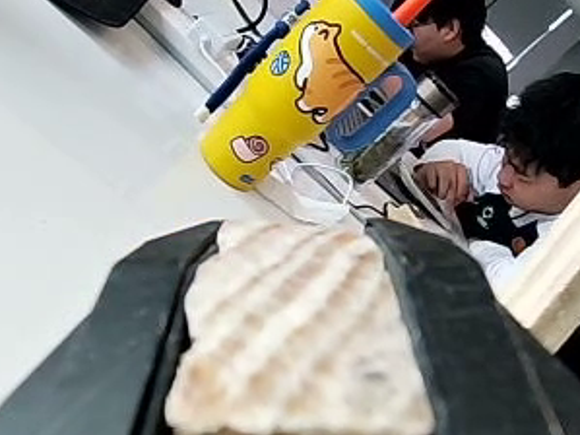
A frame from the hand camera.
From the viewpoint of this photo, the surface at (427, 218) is 1.020m away.
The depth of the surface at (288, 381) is 0.063m.
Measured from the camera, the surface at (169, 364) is 0.065m away.
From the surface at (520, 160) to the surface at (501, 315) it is 0.981m.
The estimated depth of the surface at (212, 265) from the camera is 0.079m.
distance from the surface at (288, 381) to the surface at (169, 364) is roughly 0.013m
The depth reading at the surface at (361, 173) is 0.853m.
